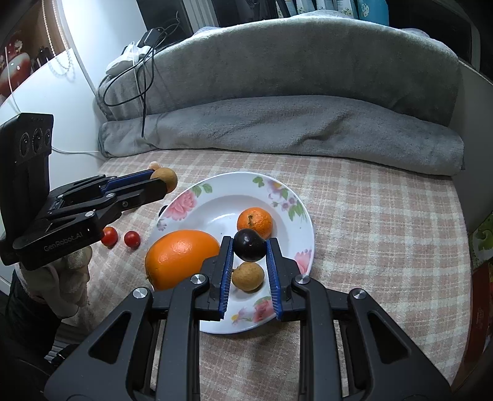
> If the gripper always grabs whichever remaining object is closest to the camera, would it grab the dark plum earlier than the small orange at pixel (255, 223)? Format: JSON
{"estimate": "yes"}
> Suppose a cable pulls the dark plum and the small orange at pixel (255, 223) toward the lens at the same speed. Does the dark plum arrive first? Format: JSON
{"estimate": "yes"}
